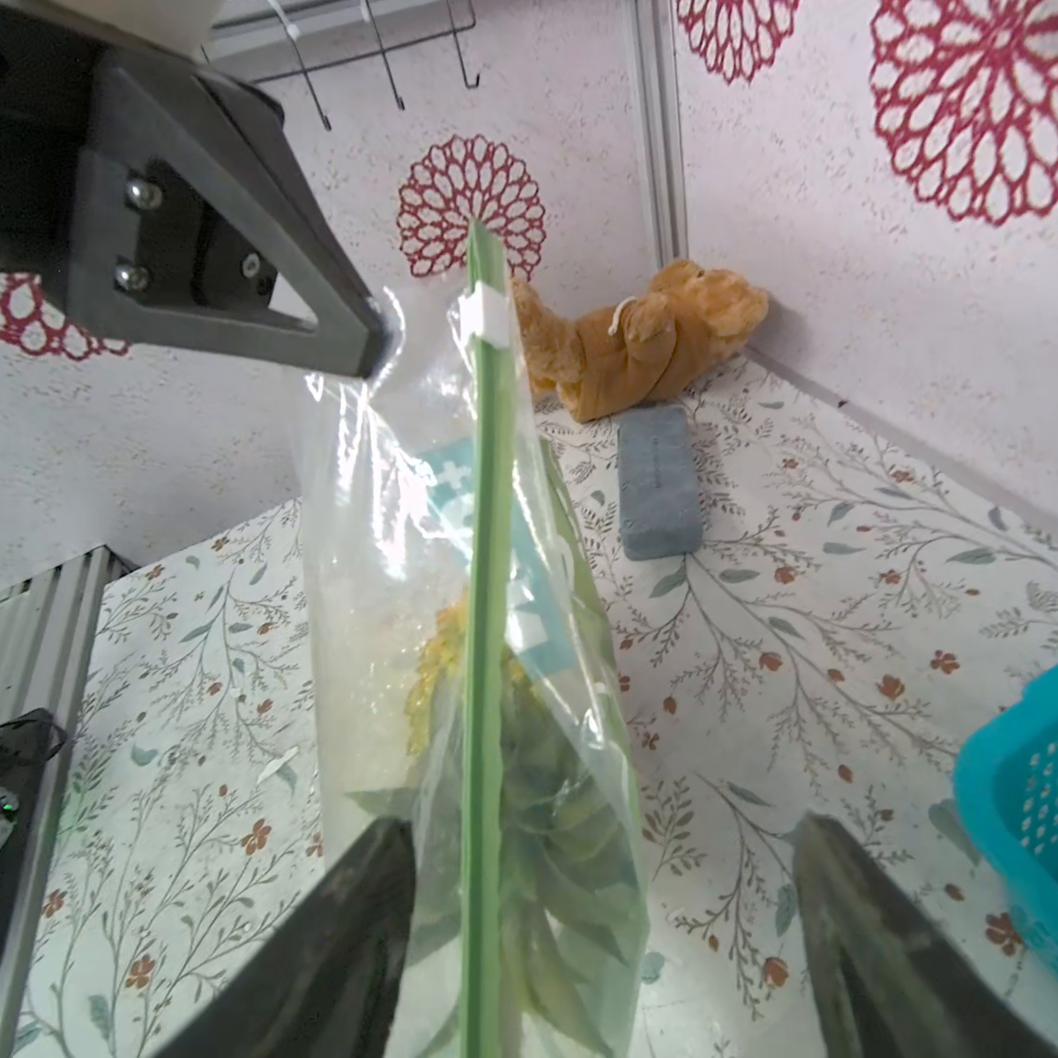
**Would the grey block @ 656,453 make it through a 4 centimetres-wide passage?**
No

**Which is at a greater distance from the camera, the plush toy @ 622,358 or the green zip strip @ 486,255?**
The plush toy

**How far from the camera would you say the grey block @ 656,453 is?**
53.8 centimetres

